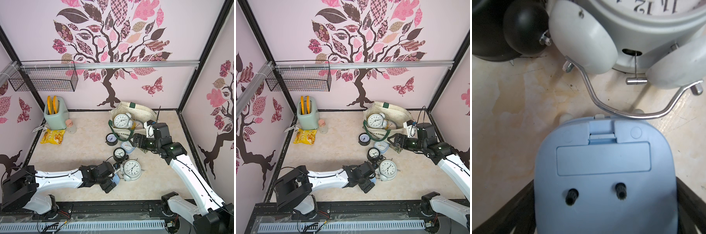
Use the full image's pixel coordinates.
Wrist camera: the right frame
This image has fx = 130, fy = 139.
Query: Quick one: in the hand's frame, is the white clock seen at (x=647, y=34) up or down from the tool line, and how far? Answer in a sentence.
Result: Offset is 9.1 centimetres up.
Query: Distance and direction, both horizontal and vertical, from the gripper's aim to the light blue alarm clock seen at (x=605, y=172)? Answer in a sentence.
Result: Adjust 0.1 centimetres right and 2.1 centimetres up.
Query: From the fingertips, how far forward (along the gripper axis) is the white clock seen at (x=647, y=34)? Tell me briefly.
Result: Something like 2.9 centimetres.
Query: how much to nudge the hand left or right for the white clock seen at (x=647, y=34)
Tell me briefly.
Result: Estimate: 2.7 centimetres right.
